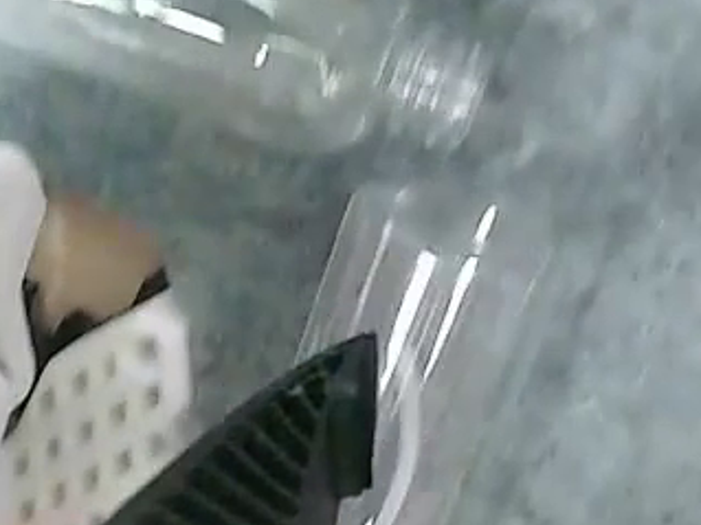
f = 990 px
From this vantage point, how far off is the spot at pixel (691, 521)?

0.209 meters

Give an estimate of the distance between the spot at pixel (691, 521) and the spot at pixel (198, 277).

0.119 meters

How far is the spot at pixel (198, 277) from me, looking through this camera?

0.222 meters

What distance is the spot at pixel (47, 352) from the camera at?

0.227 meters

